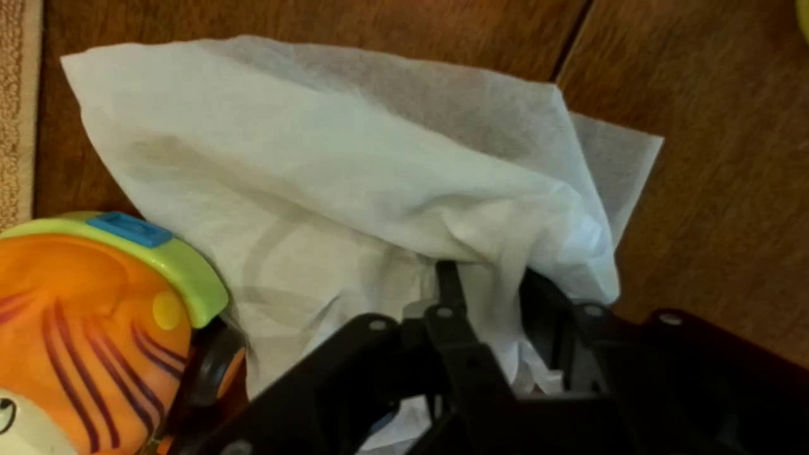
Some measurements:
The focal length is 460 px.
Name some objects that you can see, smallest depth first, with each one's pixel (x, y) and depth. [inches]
1. orange toy: [95, 340], 5.2 in
2. yellow object: [167, 311], 5.7 in
3. beige rug: [21, 21], 6.2 in
4. yellow object: [204, 294], 6.4 in

